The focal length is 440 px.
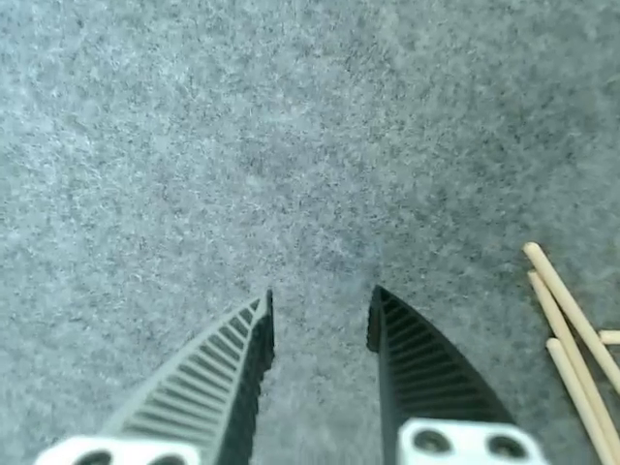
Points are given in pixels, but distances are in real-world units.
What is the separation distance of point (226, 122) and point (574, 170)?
13.9 cm

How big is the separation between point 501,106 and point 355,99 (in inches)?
2.23

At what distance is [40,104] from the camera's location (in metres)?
0.165

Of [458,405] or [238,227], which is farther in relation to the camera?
[238,227]

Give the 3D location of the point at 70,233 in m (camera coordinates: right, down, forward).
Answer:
(-0.094, 0.000, 0.173)

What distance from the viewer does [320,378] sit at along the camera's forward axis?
0.185 metres

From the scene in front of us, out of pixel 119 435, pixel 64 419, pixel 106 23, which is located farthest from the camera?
pixel 64 419

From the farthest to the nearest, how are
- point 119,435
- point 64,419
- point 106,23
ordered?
point 64,419 > point 106,23 > point 119,435

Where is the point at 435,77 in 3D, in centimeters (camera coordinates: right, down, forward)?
(4.8, -5.9, 16.7)

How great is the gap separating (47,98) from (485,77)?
0.543 ft

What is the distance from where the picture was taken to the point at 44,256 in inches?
6.85

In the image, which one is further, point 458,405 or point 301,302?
point 301,302

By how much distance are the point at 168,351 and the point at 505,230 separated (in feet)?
0.481

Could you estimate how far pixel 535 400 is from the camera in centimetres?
19.0

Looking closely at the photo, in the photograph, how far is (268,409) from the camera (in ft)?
0.611

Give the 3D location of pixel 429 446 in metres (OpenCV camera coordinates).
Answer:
(0.020, 0.036, 0.074)

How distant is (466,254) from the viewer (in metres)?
0.179

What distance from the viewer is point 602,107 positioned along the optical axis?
17.1cm

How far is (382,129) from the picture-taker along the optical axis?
170 millimetres

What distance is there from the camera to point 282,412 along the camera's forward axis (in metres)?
0.187

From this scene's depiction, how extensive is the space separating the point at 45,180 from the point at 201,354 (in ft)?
0.373

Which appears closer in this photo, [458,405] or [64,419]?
[458,405]

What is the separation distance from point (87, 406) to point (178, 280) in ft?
0.219
